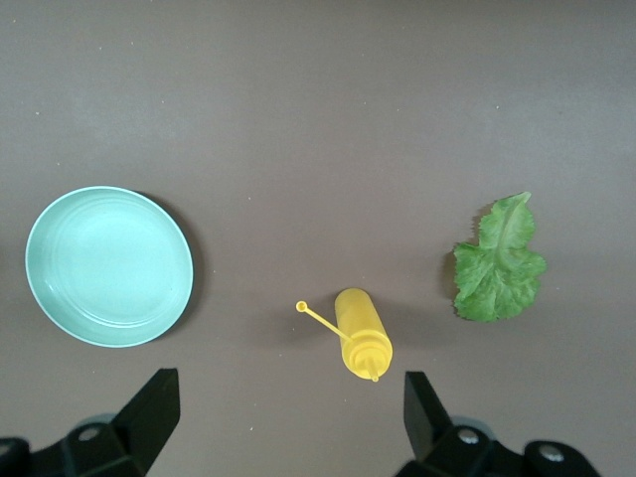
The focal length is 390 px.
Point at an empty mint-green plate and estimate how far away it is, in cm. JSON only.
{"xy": [108, 264], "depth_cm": 47.5}
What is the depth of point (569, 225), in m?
0.480
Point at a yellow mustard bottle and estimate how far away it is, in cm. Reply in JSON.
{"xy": [364, 344], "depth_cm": 35.0}
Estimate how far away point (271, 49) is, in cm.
44.0
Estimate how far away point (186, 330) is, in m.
0.497
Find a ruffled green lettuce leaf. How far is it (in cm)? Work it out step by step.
Location: (500, 262)
Edge pixels: (484, 215), (507, 317)
Size in pixels = sqrt((507 - 484)^2 + (317 - 215)^2) = 105 px
Physical size ≈ 13.7 cm
Depth = focal length * physical size / size in pixels = 390 * 13.7 / 105 = 50.9 cm
